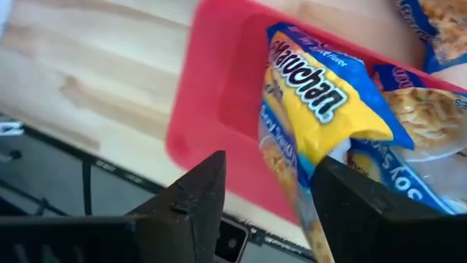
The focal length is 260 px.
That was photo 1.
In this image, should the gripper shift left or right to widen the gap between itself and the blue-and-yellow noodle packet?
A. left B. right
A
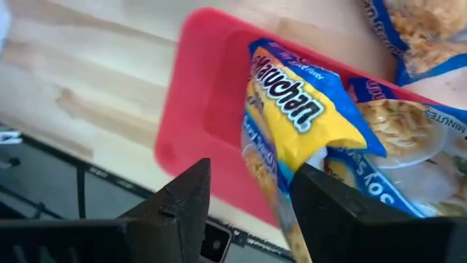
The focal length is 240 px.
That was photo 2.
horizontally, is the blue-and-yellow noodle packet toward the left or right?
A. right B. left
A
